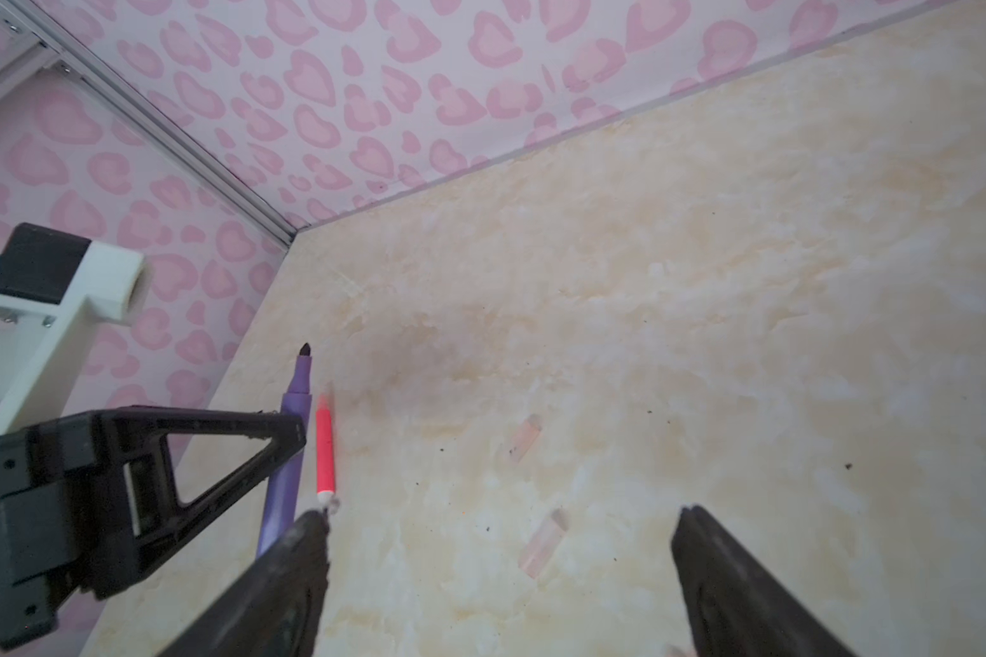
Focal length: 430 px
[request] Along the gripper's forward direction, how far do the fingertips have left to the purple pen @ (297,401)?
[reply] 0.117 metres
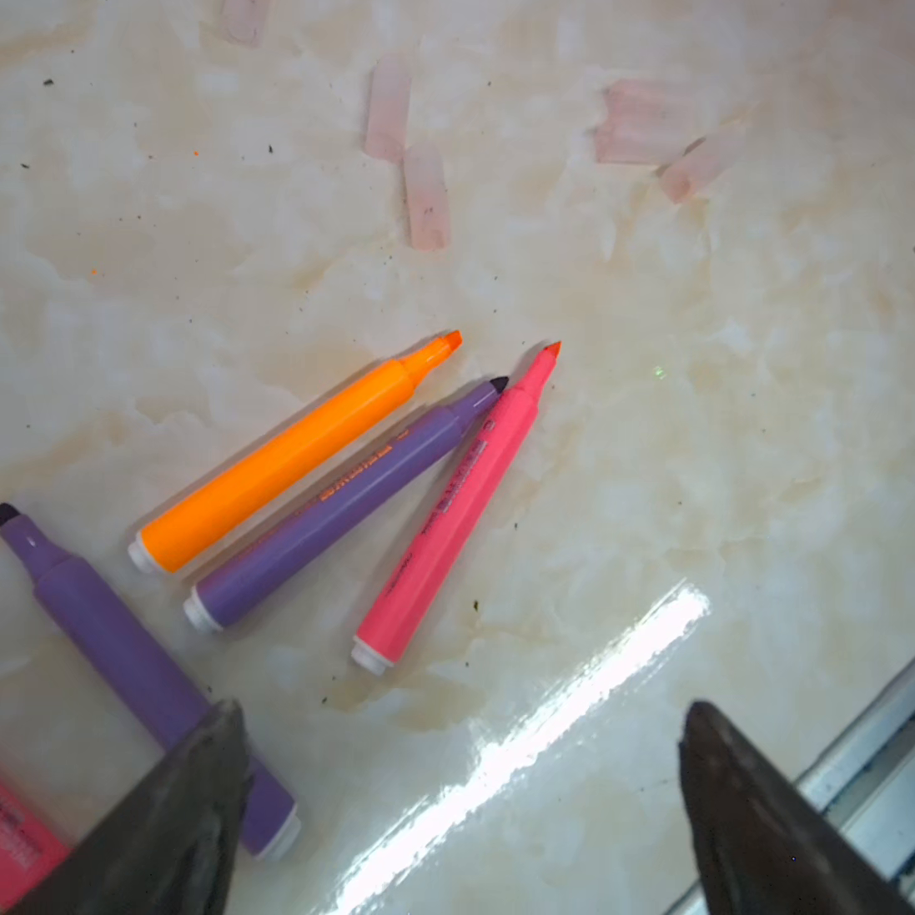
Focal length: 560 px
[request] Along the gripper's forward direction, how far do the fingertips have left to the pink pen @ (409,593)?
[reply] 0.072 metres
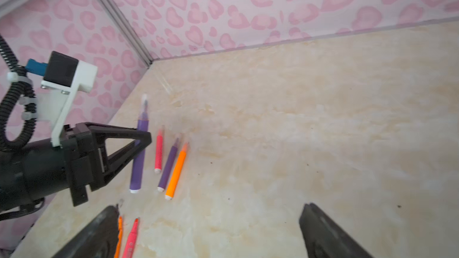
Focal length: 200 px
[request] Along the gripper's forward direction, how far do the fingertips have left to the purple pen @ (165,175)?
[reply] 0.261 metres
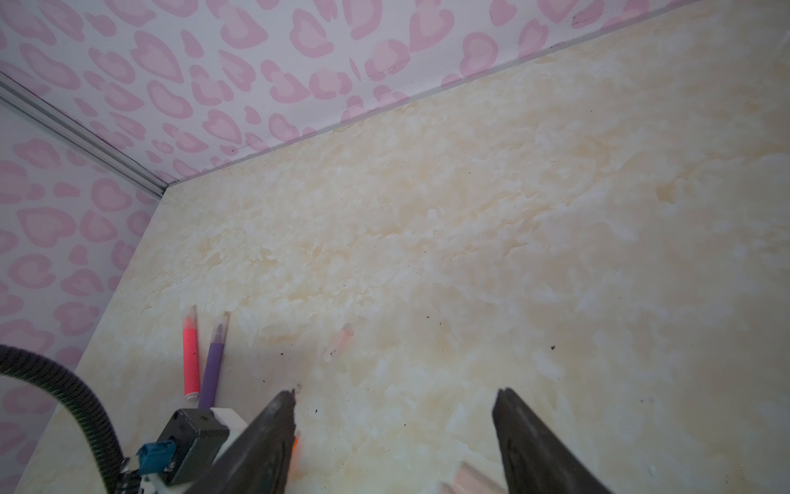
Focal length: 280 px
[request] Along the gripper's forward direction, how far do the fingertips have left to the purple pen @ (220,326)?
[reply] 0.240 metres
